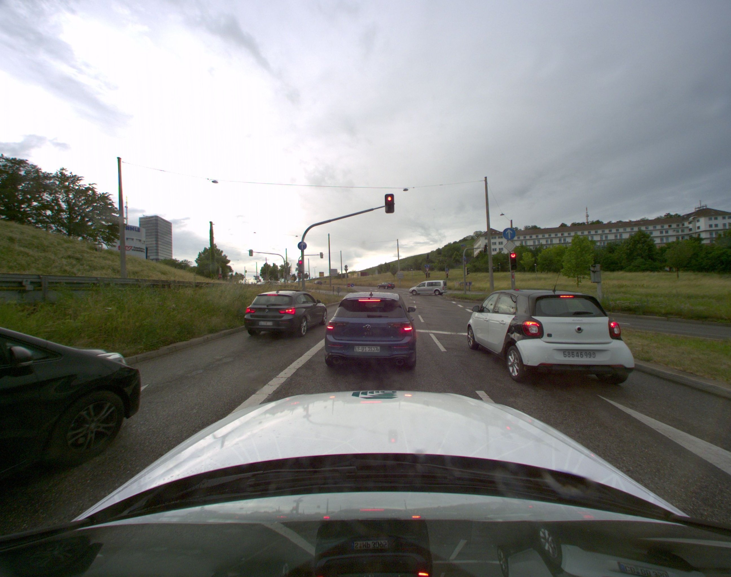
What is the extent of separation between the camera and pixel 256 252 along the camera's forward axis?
41.0 metres

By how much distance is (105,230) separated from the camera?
3239cm

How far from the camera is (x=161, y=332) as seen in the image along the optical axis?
21.8 feet

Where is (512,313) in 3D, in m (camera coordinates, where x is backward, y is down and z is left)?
(-4.86, 0.47, -2.52)

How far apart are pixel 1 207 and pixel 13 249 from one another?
61.1ft

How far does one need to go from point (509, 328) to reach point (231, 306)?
9.51 metres

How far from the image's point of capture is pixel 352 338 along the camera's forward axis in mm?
4872

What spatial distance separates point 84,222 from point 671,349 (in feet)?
187

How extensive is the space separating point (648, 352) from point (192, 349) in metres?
10.4

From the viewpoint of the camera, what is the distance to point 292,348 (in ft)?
23.1

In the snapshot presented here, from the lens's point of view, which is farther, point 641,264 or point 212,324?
point 641,264

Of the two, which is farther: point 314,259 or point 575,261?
point 575,261

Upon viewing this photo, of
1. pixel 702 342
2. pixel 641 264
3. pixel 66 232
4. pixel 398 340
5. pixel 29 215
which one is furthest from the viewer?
pixel 641 264

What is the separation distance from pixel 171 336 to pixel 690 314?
2195 centimetres

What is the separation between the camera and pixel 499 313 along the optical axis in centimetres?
536

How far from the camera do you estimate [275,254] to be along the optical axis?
42.1 metres

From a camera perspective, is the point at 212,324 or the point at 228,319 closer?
the point at 212,324

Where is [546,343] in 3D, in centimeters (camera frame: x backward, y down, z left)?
(-420, 86, -270)

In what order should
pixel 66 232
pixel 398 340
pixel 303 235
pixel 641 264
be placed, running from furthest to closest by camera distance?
pixel 641 264 → pixel 66 232 → pixel 303 235 → pixel 398 340

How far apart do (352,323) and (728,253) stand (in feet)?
261

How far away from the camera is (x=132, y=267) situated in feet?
99.1

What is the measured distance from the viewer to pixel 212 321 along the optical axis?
28.9 ft

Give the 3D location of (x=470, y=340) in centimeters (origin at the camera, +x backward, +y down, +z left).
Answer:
(-705, 137, -258)
